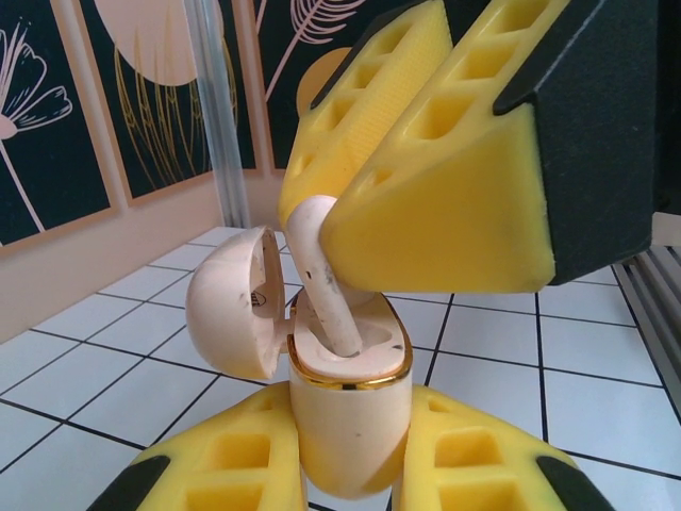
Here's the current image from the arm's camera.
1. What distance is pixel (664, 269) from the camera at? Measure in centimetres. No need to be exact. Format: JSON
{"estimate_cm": 57}
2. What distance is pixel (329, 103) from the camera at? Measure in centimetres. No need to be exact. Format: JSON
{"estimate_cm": 10}
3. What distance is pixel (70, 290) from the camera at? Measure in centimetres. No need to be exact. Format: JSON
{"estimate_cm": 59}
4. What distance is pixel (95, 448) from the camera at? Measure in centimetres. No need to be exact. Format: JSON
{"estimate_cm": 35}
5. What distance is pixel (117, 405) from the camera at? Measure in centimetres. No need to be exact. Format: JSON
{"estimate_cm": 40}
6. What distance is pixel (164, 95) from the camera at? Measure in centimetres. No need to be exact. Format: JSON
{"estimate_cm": 71}
